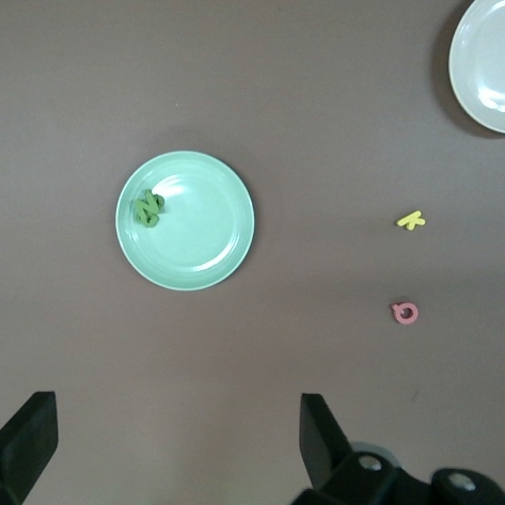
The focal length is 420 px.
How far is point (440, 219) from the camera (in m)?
0.591
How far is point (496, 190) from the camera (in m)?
0.578
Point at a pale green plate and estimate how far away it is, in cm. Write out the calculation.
Location: (196, 245)
Edges: (116, 221), (253, 221)
Span in pixels = 253 - 116 = 137 px
Physical span ~ 19.8 cm
Depth = focal length * physical span / span in pixels = 420 * 19.8 / 137 = 60.7 cm
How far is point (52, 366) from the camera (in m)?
0.673
